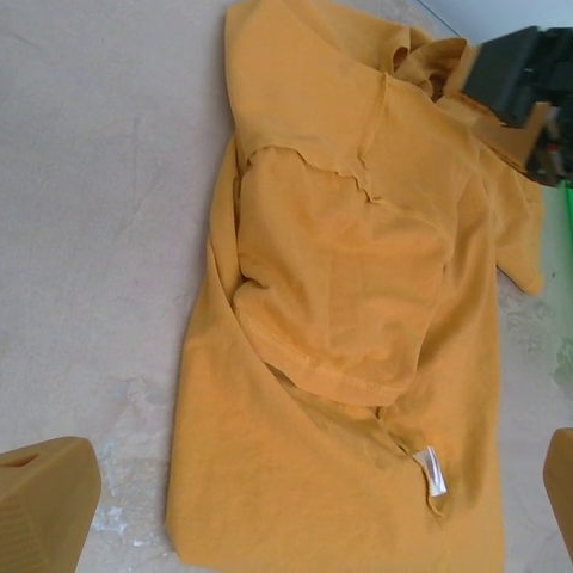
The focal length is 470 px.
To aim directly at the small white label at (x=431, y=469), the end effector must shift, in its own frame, down.
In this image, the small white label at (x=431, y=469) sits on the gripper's right.
